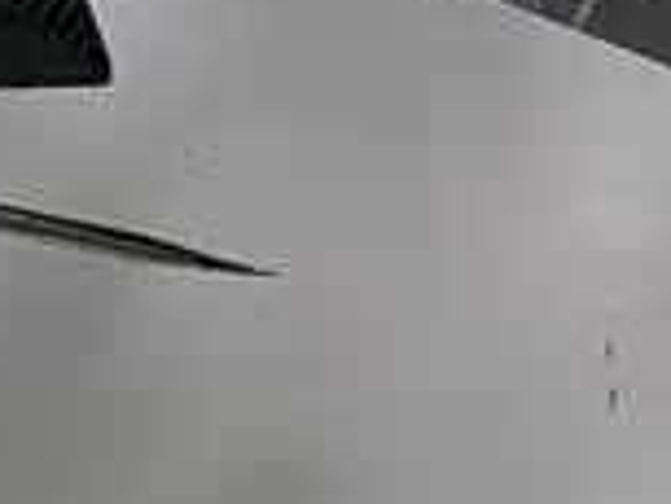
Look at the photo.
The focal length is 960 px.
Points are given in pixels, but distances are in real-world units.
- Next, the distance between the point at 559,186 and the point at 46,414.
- Looks like 14.6 inches.
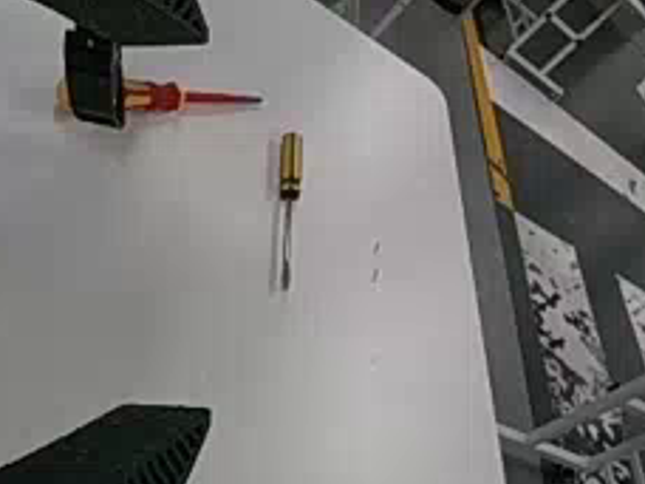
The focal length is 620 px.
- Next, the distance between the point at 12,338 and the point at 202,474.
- Looks like 5.2 inches.
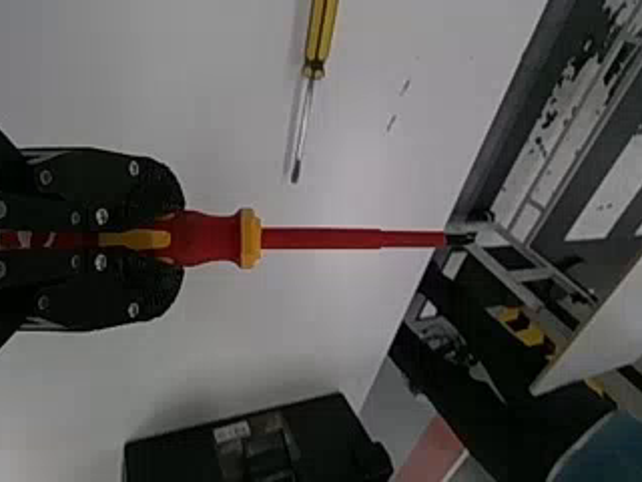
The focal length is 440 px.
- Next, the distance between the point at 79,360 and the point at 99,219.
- Looks like 14.6 inches.
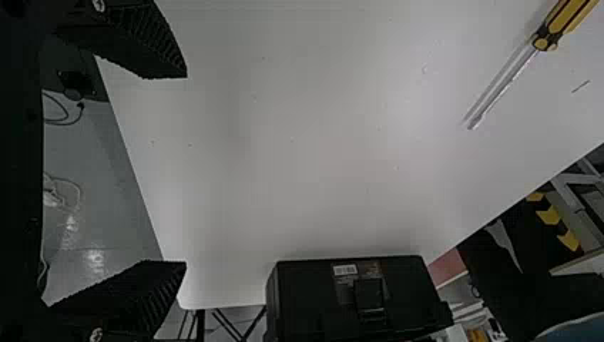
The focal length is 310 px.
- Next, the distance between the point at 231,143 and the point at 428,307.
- Looks like 20.4 inches.
